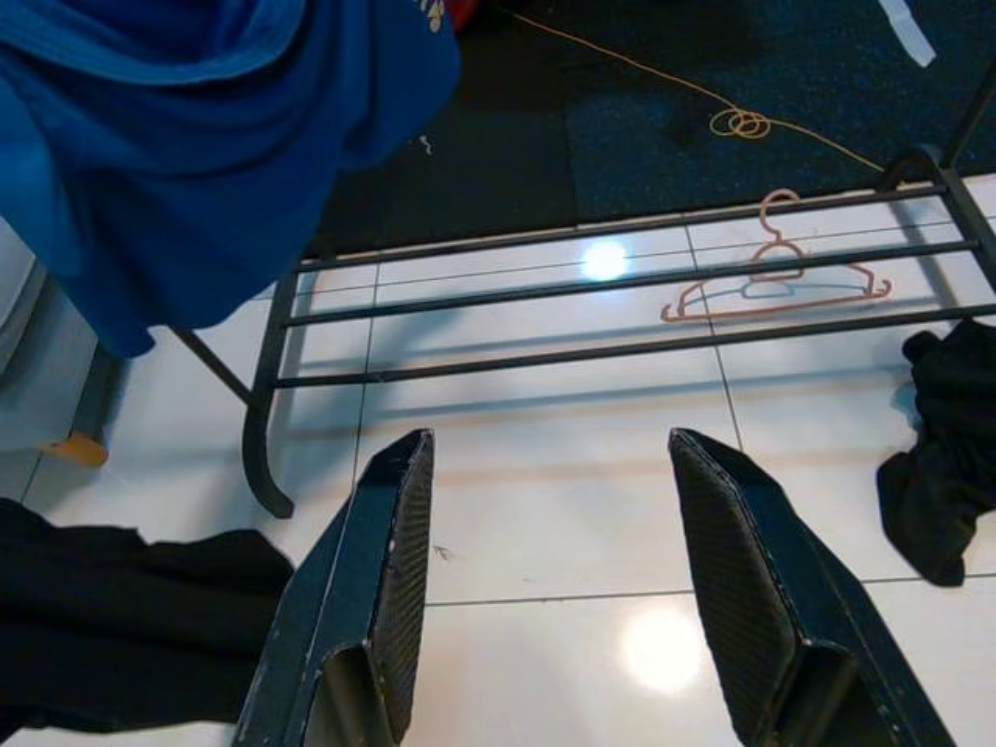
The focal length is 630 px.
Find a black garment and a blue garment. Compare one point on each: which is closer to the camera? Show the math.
Black garment: at (936, 489), depth: about 77.1 cm
Blue garment: at (178, 133), depth: about 39.8 cm
Depths: 39.8 < 77.1
Answer: blue garment
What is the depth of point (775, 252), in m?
1.035
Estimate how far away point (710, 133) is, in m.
1.191
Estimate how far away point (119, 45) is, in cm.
36.6
